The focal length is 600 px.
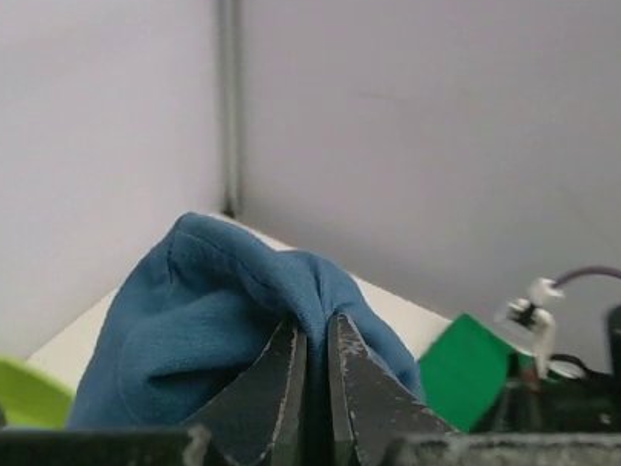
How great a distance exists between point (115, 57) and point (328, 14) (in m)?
0.29

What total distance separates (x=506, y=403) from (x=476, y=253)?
433mm

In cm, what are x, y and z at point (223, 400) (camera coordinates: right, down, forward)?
(-1.3, 2.5, 8.9)

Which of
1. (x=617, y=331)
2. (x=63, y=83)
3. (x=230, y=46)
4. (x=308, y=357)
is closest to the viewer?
(x=308, y=357)

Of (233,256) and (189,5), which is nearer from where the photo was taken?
(233,256)

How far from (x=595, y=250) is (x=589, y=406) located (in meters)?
0.37

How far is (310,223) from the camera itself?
1.07m

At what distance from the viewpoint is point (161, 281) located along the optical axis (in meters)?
0.14

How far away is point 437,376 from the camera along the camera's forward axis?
82.8cm

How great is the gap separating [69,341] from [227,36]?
50.9 cm

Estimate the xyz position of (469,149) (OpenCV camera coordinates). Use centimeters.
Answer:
(21.8, -11.3, 82.2)

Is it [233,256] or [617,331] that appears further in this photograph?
[617,331]

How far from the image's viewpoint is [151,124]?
86.3cm

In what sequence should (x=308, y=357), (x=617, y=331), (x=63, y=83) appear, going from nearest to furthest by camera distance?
(x=308, y=357) → (x=617, y=331) → (x=63, y=83)

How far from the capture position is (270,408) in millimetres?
85

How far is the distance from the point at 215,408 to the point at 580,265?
2.715 ft

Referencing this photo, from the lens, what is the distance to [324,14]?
840mm

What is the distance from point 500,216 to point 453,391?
0.834ft

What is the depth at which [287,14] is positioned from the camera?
872 millimetres

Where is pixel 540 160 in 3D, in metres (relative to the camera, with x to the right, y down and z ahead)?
(0.299, -0.094, 0.775)

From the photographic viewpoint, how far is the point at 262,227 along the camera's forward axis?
1.15 metres

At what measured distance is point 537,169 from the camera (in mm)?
784
